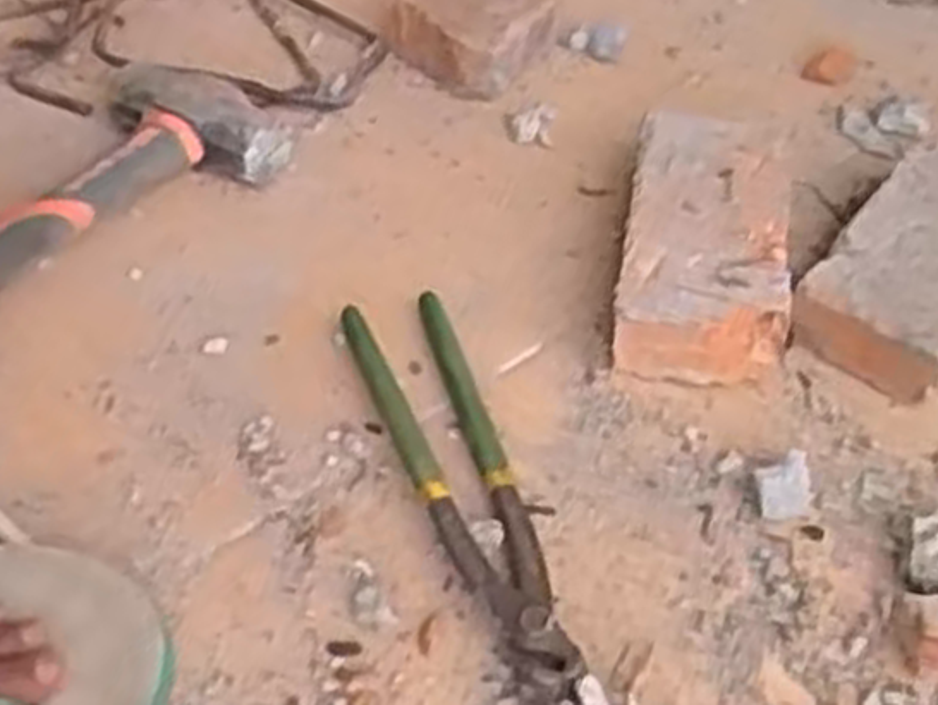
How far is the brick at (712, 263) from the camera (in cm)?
71.3
